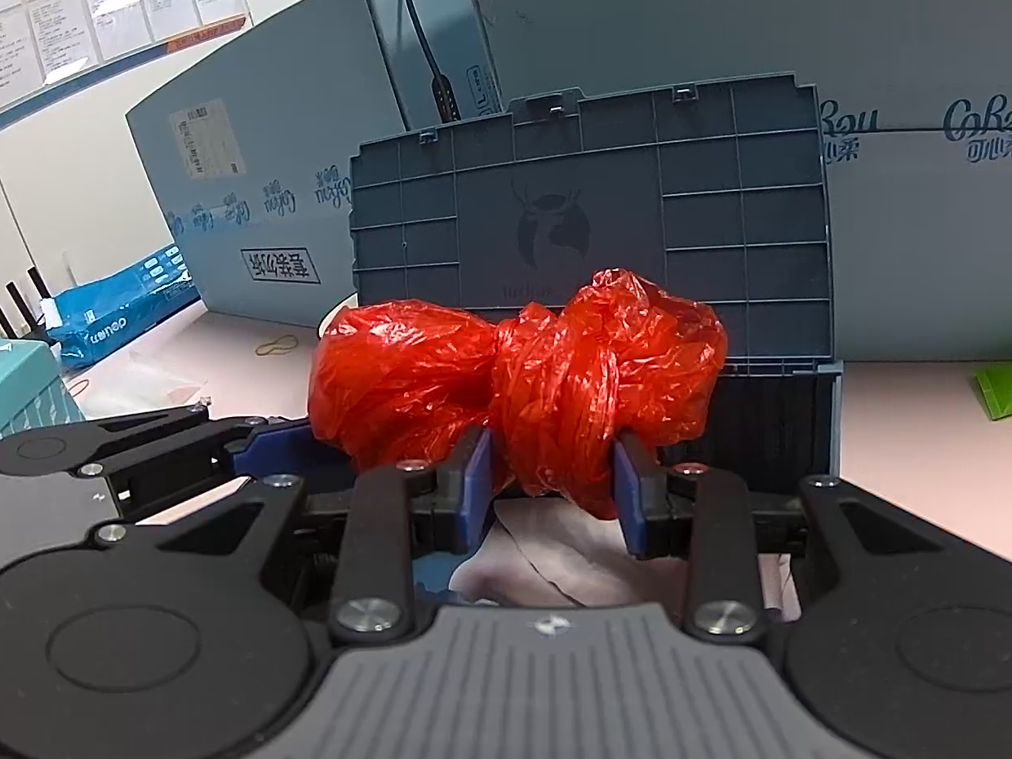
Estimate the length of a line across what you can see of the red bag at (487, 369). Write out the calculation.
Physical span ≈ 10.6 cm
Opposite edges: (323, 338), (706, 412)
Apparent span = √((706 − 323)² + (412 − 338)²) = 390 px
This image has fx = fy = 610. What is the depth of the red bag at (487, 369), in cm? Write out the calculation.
Distance from the camera = focal length × physical span ÷ apparent span = 610 × 10.6 ÷ 390 = 16.6 cm
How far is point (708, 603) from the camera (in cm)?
5.9
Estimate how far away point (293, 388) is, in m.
0.467
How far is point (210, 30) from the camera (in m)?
1.954
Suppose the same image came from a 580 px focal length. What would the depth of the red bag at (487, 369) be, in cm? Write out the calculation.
Distance from the camera = focal length × physical span ÷ apparent span = 580 × 10.6 ÷ 390 = 15.8 cm
